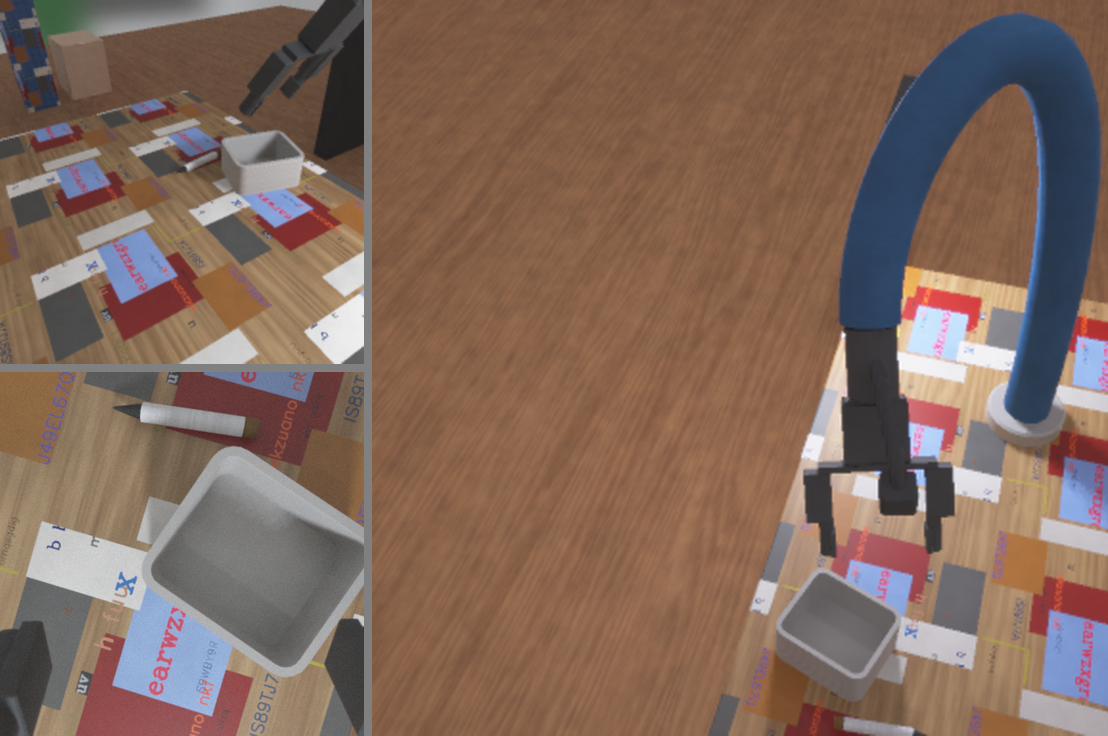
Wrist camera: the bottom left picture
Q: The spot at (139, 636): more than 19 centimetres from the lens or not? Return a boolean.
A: true
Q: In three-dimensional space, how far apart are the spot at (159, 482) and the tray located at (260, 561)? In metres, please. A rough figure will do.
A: approx. 0.08 metres
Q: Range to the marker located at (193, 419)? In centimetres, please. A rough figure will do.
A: approx. 23 centimetres
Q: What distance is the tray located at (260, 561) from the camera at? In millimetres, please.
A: approx. 238 millimetres
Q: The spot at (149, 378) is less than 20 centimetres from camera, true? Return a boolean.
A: false
